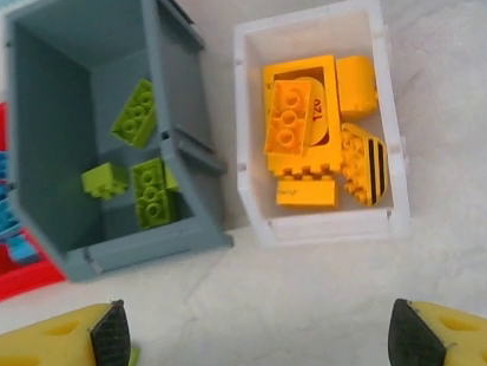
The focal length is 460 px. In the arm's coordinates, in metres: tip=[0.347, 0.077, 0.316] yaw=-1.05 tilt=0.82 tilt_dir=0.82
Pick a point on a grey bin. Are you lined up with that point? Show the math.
Grey bin: pixel (56, 103)
Going straight down, the gripper lands at: (370, 307)
Gap right in the image ≈ -0.279 m
Gap up in the image ≈ 0.190 m
Image right, in the arm's axes = (cos(yaw), sin(yaw)) = (cos(-1.05), sin(-1.05)) = (0.498, -0.867)
Image up, in the arm's axes = (-sin(yaw), cos(yaw)) = (0.867, 0.498)
Move = gap right × image right + gap up × image up = -0.279 × (0.498, -0.867) + 0.190 × (0.867, 0.498) = (0.026, 0.337) m
New position = tip + move = (0.347, 0.077) + (0.026, 0.337) = (0.373, 0.414) m
Length of the move = √(0.026² + 0.337²) = 0.338 m
Lined up (within 0.02 m)? 0.338 ≥ 0.02, so no
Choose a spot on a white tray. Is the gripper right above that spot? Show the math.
White tray: pixel (309, 18)
Going straight down, the gripper lands at: (370, 307)
Gap right in the image ≈ -0.023 m
Gap up in the image ≈ 0.219 m
Image right, in the arm's axes = (cos(yaw), sin(yaw)) = (cos(-1.05), sin(-1.05)) = (0.498, -0.867)
Image up, in the arm's axes = (-sin(yaw), cos(yaw)) = (0.867, 0.498)
Move = gap right × image right + gap up × image up = -0.023 × (0.498, -0.867) + 0.219 × (0.867, 0.498) = (0.178, 0.129) m
New position = tip + move = (0.347, 0.077) + (0.178, 0.129) = (0.525, 0.206) m
Length of the move = √(0.178² + 0.129²) = 0.220 m
Lined up (within 0.02 m)? 0.220 ≥ 0.02, so no
